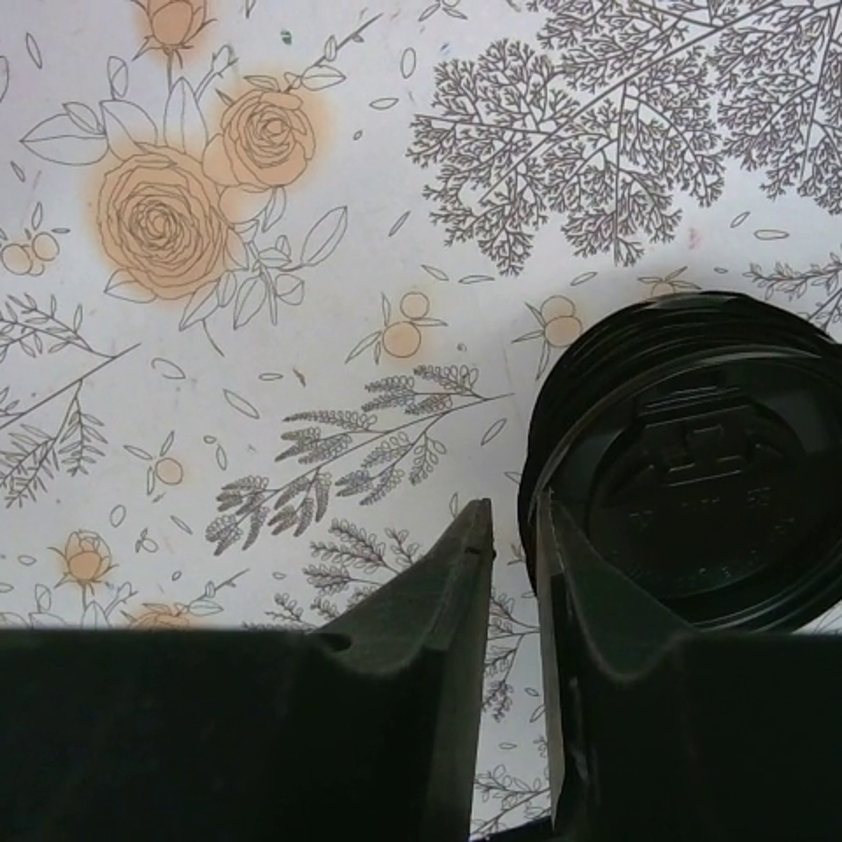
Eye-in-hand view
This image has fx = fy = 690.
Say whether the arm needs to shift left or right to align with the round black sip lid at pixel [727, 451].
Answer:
right
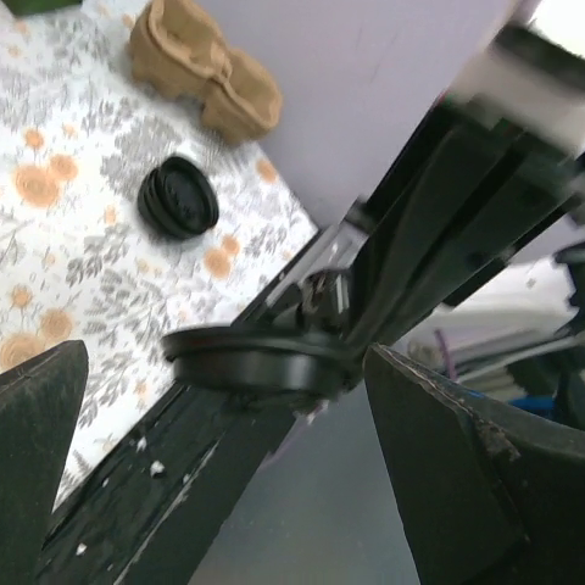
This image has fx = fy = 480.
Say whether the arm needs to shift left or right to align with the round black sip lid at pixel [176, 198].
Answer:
left
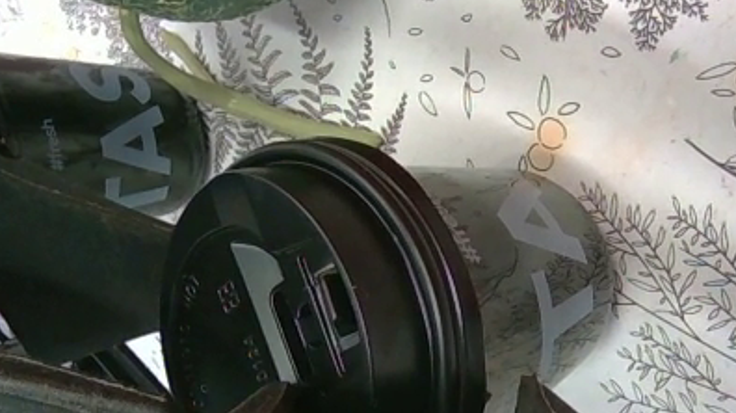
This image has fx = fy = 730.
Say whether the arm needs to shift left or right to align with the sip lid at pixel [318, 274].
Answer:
left
